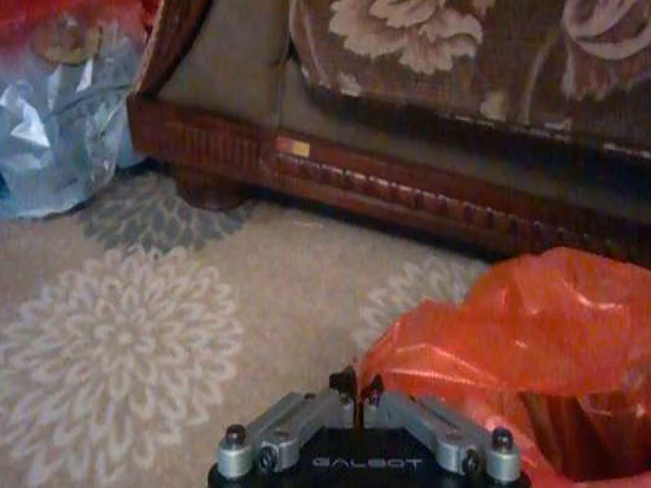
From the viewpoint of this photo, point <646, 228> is 636 mm away.
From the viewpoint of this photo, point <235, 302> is 645 mm away.
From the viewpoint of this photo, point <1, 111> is 641 mm away.
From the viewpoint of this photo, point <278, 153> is 684 mm away.
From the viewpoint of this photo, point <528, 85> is 494 mm away.
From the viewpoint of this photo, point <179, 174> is 785 mm away.
